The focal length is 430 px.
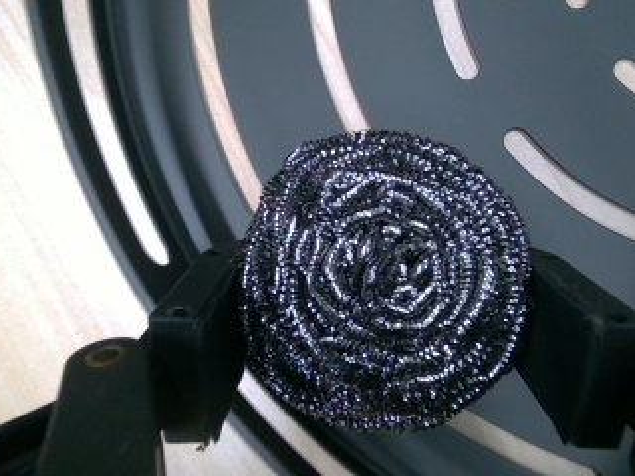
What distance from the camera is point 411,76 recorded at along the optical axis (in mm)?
141

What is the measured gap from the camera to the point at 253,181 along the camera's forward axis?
0.477 feet

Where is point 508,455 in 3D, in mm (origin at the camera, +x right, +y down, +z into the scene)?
(63, 72, 139)

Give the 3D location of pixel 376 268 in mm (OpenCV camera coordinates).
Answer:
(9, 5, 67)

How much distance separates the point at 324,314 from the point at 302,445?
0.097 meters

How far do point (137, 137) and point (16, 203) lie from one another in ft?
0.170

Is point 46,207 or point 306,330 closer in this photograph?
point 306,330

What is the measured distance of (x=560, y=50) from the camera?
0.136 metres

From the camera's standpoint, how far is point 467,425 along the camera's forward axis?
5.54 inches

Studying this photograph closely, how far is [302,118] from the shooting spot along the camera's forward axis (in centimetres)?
14.4

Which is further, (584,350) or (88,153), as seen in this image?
(88,153)

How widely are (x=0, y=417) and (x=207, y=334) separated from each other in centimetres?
14.2

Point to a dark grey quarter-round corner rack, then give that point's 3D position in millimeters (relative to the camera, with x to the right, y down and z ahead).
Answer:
(548, 90), at (75, -48, 137)

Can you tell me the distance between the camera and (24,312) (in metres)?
0.155

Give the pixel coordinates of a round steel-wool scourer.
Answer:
(385, 276)

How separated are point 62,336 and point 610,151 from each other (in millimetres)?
195

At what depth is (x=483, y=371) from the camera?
6.6 centimetres

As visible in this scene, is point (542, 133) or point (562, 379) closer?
point (562, 379)

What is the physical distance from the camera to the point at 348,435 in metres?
0.143
